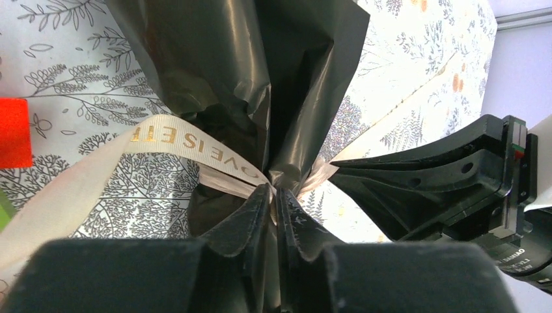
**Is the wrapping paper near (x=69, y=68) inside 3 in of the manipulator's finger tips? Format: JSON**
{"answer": false}

